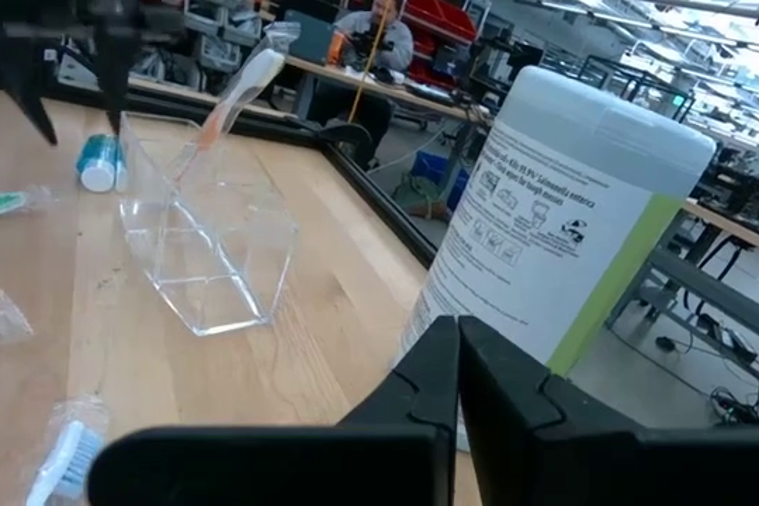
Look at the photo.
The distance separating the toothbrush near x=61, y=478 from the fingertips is 0.178 m.
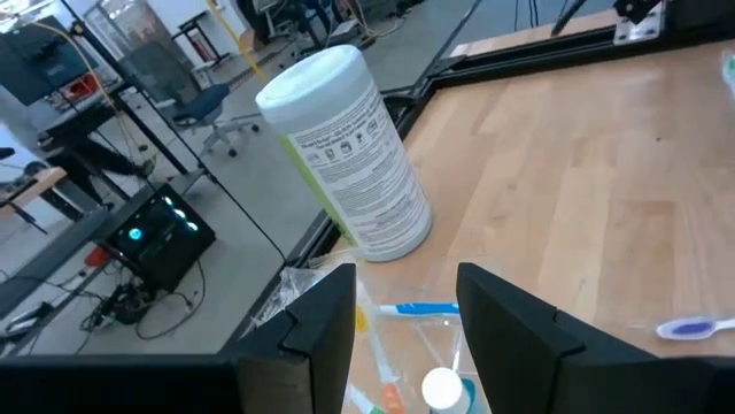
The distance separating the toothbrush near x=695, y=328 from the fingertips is 0.255 m.
